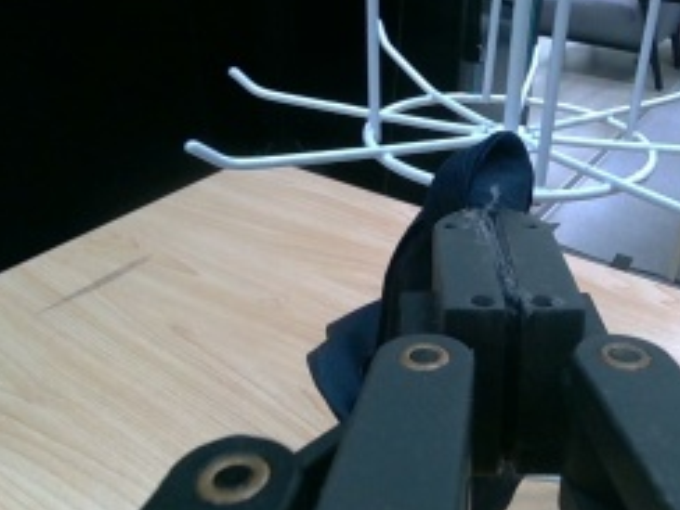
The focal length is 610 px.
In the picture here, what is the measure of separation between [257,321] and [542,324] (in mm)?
382

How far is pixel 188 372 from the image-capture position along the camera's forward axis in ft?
1.351

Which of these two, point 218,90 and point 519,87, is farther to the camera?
point 218,90

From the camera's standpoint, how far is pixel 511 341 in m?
0.081

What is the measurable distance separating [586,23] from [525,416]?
10.271 feet

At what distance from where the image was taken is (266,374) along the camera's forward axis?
1.322 ft

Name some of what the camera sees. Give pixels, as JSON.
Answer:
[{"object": "cloth", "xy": [472, 193]}]

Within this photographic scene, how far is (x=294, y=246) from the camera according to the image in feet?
1.743

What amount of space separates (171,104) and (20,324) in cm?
91.0

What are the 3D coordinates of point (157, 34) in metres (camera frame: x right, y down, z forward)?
(-0.344, -0.425, 1.217)

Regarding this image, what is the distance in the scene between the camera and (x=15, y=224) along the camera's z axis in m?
1.131

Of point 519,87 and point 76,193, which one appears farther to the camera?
point 76,193

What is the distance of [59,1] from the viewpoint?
105.9cm

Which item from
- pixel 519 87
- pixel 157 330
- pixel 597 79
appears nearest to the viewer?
pixel 519 87

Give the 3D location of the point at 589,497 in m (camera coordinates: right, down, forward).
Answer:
(0.031, 0.030, 0.071)

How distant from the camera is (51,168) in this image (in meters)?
1.145

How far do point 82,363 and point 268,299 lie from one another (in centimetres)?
12.7

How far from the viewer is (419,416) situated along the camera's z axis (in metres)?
0.061
